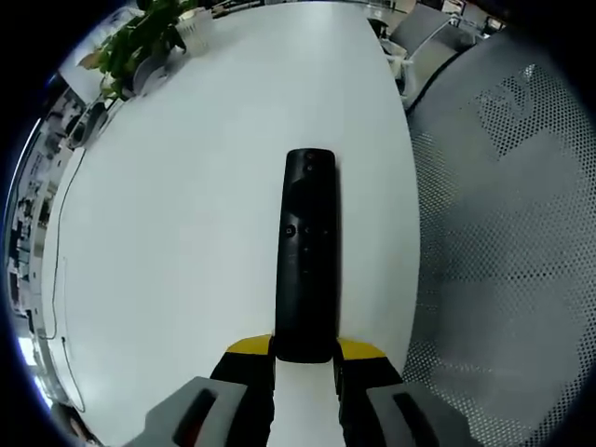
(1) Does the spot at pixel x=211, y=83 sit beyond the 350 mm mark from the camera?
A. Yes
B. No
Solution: B
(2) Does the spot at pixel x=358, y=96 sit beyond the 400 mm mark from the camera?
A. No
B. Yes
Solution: A
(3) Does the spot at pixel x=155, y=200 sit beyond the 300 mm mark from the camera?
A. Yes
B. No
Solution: B
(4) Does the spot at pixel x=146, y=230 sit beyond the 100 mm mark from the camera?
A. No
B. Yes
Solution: B
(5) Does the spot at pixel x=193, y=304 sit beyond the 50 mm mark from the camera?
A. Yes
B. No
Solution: A
